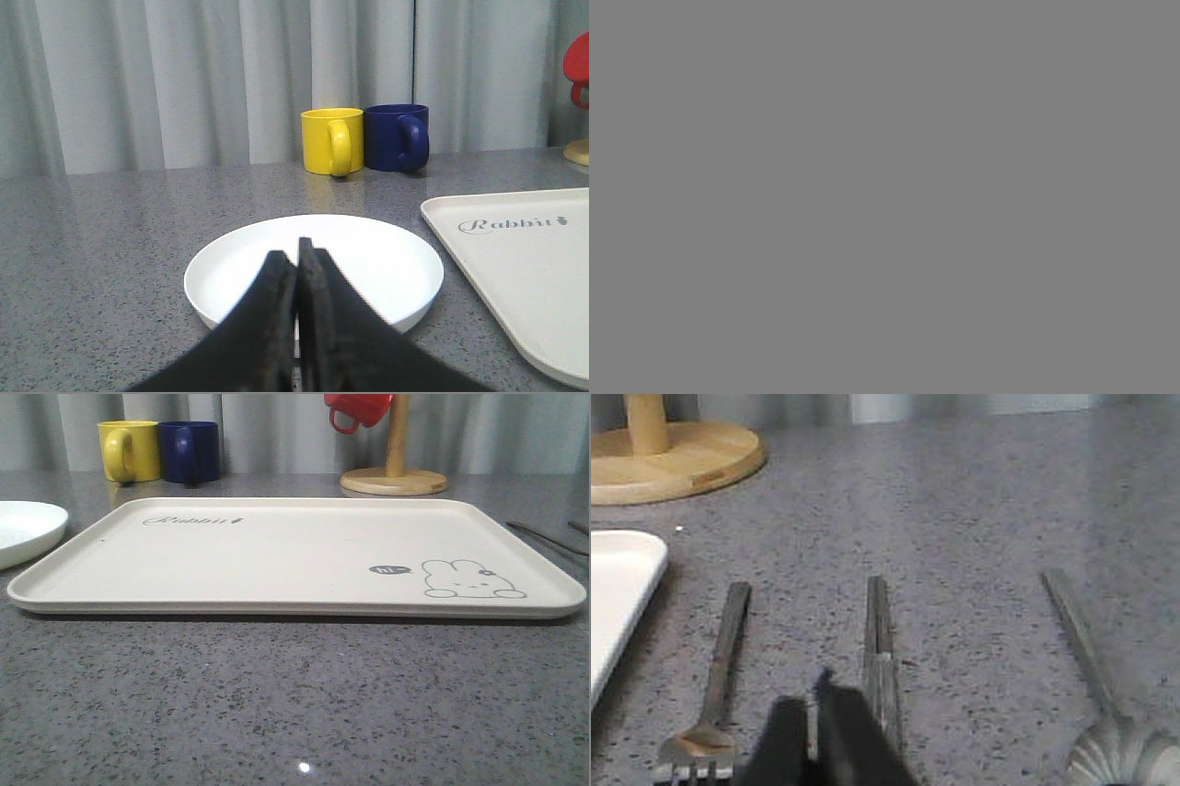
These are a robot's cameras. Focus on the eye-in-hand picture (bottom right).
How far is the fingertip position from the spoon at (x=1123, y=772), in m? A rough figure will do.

0.18 m in a straight line.

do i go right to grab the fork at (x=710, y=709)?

no

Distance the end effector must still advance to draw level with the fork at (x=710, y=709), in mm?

The fork at (x=710, y=709) is 177 mm ahead.

